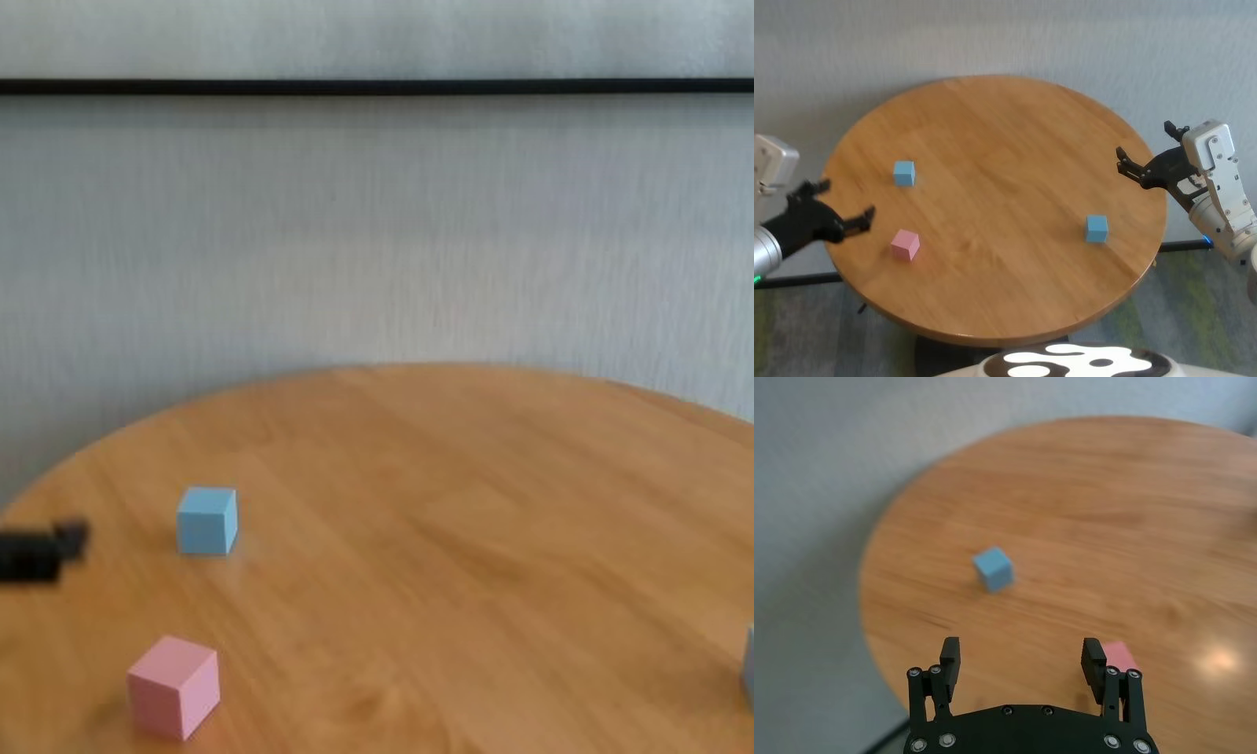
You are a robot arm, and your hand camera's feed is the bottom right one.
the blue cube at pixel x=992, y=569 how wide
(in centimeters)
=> 3.6 centimeters
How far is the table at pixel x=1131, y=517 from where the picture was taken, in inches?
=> 14.8 inches
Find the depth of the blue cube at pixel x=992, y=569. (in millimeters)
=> 307 millimeters
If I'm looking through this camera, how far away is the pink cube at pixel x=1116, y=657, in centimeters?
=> 22.9 centimeters
